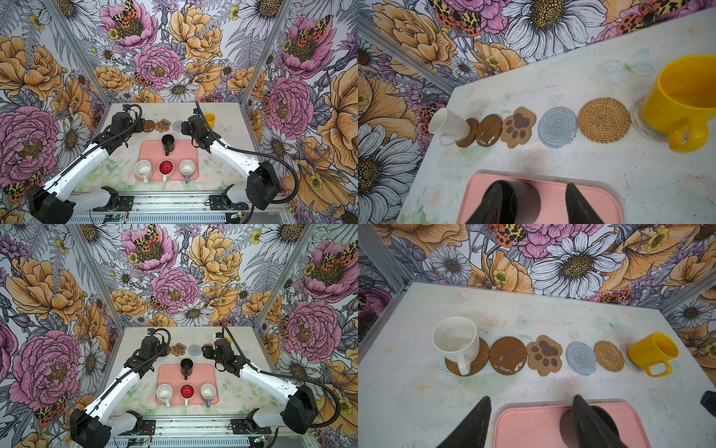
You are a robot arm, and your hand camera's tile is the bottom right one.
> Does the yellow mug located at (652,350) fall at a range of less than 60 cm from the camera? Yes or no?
Yes.
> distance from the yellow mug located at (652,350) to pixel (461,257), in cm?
Somewhere around 66.2 cm.
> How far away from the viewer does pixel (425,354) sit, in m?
Roughly 0.335 m.
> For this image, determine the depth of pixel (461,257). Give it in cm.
Pixel (461,257) sits about 42.7 cm away.
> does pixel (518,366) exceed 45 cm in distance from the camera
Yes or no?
No.
